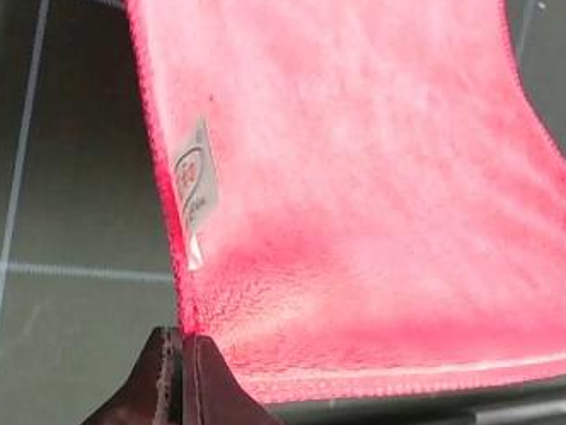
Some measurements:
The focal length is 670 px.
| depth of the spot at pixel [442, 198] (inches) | 12.2 |
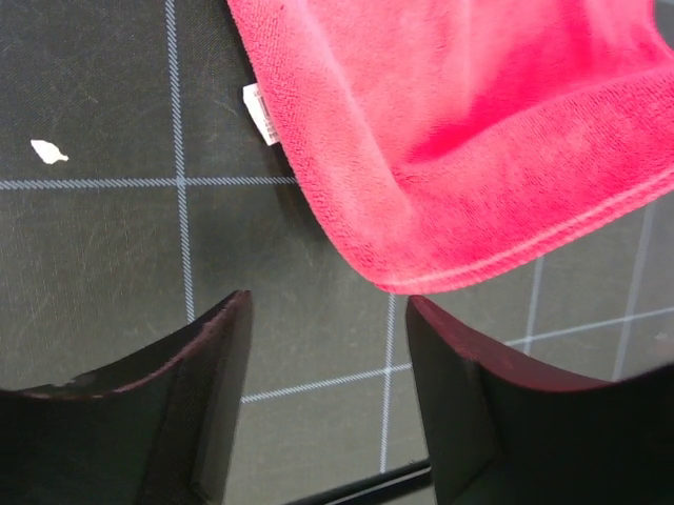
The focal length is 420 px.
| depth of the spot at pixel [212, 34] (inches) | 6.5 |
